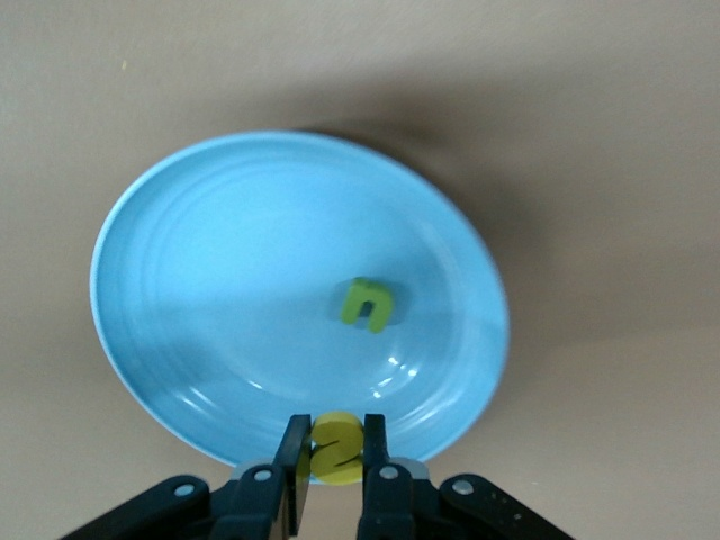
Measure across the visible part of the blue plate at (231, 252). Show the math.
Actual size ≈ 18.9 cm
Edge pixels: (91, 301), (502, 292)
Apparent size = √((502 − 91)² + (301 − 292)²) = 411 px
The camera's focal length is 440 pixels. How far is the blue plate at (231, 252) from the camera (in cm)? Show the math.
Depth = focal length × actual size / apparent size = 440 × 18.9 / 411 = 20.2 cm
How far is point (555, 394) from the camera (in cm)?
24.0
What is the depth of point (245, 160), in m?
0.180
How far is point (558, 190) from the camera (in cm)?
18.9
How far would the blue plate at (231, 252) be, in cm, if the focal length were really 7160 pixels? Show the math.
Depth = focal length × actual size / apparent size = 7160 × 18.9 / 411 = 329.3 cm
